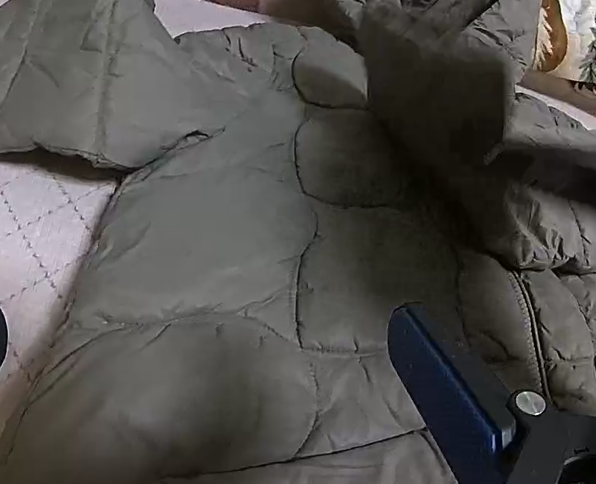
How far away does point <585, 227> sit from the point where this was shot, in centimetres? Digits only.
30.8
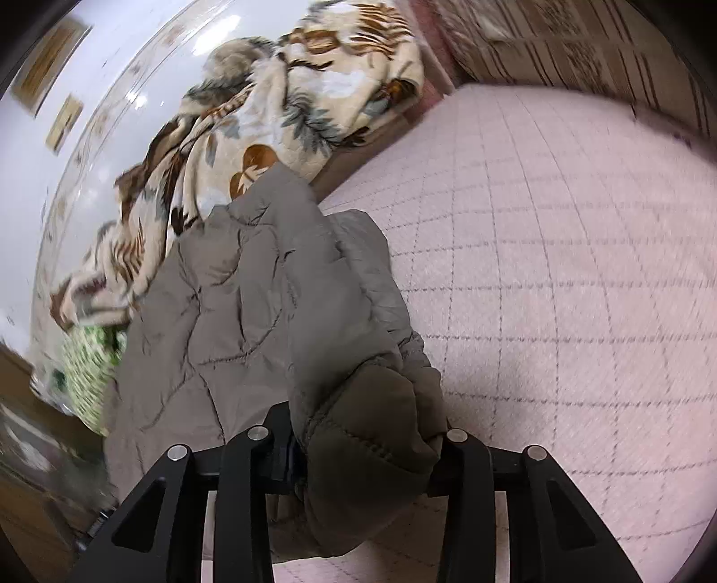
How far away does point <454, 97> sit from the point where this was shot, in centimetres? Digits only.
34.7
